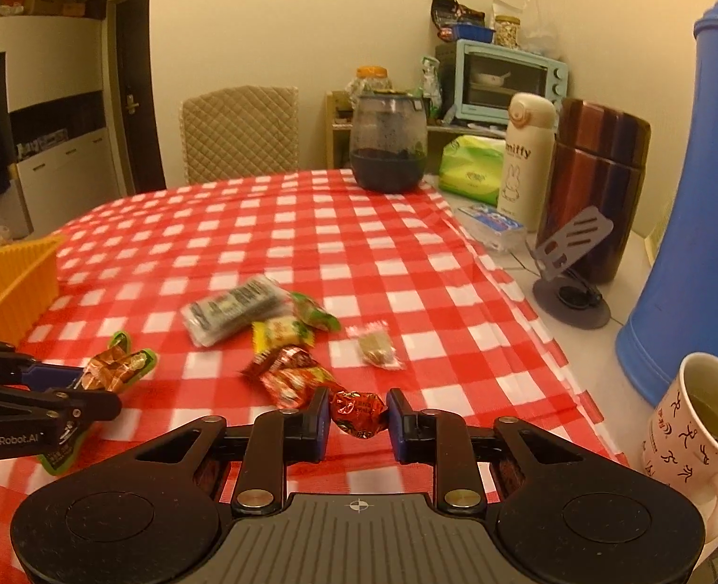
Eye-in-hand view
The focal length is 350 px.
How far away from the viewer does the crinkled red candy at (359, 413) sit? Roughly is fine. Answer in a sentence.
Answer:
In this image, the depth of the crinkled red candy at (359, 413) is roughly 5 inches.
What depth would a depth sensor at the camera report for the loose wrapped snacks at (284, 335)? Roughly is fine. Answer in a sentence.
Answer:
The picture puts the loose wrapped snacks at (284, 335) at a depth of 10 inches.
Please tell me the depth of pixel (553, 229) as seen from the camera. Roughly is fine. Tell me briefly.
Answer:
The camera's distance to pixel (553, 229) comes out to 14 inches.
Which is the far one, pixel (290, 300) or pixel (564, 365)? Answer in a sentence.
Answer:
Between pixel (290, 300) and pixel (564, 365), the object deeper in the scene is pixel (290, 300).
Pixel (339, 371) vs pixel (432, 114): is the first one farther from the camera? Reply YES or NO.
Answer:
NO
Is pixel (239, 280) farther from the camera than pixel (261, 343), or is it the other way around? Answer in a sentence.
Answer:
As for pixel (239, 280) and pixel (261, 343), the farther away is pixel (239, 280).
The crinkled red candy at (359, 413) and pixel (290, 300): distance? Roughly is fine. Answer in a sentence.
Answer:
The vector from the crinkled red candy at (359, 413) to pixel (290, 300) has a length of 7 inches.
